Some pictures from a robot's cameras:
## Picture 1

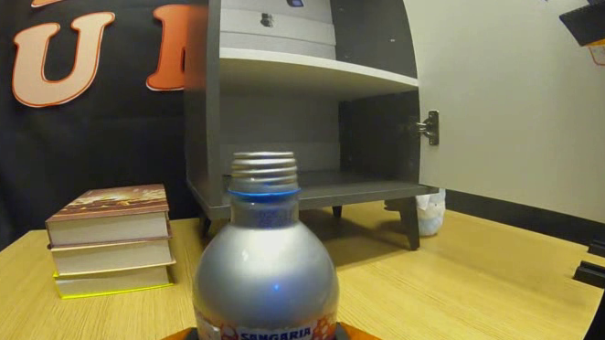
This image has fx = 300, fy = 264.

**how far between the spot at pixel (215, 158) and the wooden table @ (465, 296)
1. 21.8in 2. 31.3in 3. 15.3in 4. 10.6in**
3.

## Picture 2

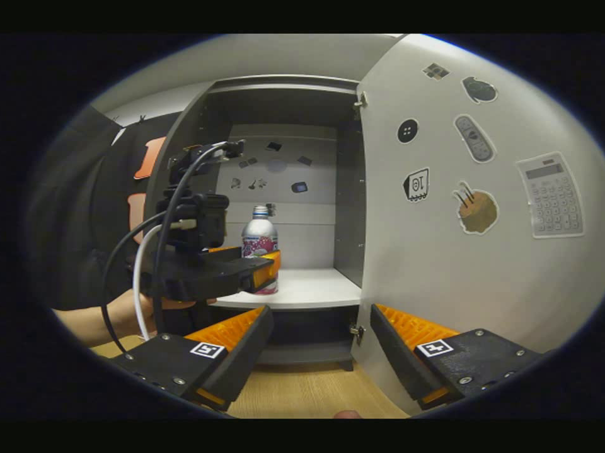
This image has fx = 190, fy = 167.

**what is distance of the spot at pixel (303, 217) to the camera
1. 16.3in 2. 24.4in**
2.

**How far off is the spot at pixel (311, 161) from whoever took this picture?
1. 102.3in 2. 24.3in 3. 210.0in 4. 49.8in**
2.

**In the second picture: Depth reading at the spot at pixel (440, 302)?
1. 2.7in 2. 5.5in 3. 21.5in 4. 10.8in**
2.

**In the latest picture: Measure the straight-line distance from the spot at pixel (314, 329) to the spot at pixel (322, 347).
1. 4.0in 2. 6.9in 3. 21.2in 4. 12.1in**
1.

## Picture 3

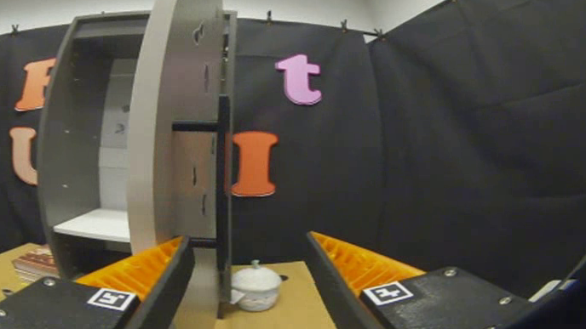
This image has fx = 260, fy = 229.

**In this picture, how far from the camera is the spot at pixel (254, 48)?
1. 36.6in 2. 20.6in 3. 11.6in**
1.

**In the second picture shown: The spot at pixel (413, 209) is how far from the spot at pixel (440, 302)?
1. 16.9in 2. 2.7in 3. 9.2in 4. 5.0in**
4.

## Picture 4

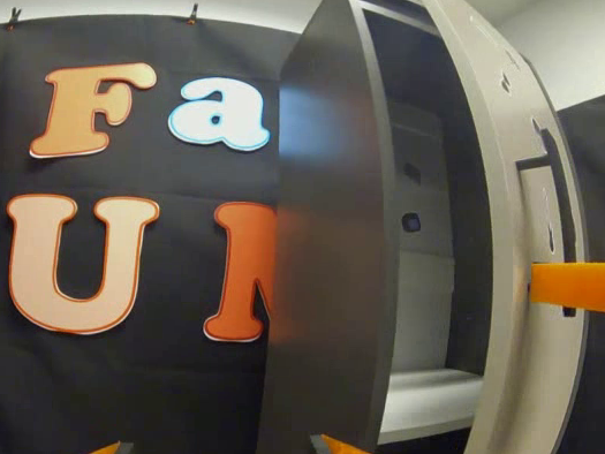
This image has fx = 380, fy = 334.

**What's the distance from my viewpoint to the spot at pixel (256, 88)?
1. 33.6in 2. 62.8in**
1.

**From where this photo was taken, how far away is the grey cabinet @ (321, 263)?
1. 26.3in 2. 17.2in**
2.

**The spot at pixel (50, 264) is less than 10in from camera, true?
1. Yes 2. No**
2.

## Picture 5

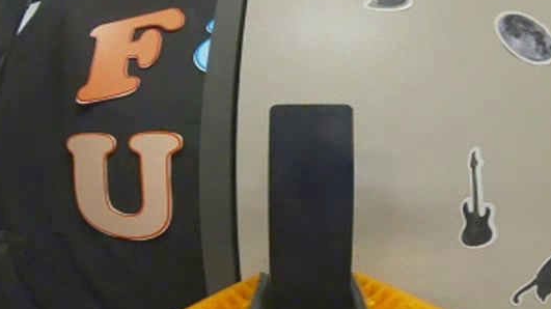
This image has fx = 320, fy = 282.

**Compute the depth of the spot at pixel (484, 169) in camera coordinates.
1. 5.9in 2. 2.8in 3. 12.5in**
1.

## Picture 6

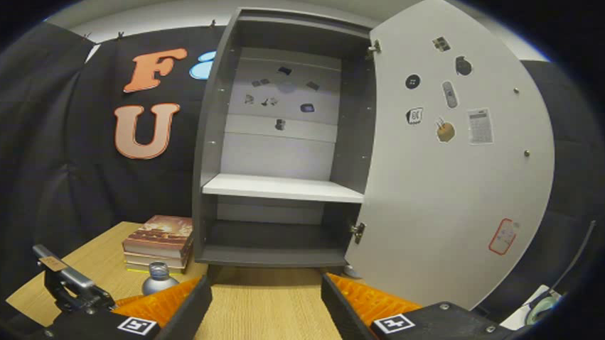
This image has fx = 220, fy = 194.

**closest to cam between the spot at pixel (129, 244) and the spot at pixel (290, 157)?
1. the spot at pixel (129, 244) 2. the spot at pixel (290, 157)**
1.

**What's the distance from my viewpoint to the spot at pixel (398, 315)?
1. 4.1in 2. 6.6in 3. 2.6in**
3.

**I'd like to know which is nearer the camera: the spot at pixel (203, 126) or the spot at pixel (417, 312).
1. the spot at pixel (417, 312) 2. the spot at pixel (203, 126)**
1.

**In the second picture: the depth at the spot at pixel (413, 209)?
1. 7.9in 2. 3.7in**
1.

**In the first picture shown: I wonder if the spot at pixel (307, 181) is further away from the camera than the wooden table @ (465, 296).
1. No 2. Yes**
2.

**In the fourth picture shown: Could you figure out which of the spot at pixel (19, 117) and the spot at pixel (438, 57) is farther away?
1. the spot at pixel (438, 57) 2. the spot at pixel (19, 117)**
2.

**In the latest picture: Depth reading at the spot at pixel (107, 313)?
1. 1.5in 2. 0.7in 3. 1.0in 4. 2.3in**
1.

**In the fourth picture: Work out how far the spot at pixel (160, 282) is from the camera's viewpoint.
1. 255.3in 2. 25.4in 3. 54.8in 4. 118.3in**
2.

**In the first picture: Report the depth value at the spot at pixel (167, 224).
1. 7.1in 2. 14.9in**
2.

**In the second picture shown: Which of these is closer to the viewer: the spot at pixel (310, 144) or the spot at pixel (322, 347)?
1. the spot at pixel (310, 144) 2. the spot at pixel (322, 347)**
2.

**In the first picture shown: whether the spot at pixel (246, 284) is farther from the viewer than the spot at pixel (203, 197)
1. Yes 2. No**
2.

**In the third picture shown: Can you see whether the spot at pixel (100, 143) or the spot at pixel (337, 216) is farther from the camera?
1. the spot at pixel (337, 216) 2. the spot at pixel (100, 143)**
1.

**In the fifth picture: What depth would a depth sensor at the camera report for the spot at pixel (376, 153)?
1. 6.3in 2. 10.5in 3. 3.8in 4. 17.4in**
1.

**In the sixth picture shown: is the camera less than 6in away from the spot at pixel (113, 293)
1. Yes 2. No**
2.

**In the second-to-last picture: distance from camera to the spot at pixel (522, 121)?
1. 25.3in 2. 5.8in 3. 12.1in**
2.

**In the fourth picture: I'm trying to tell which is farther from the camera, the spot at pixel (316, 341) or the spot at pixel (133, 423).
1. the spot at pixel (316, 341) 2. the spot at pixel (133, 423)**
2.

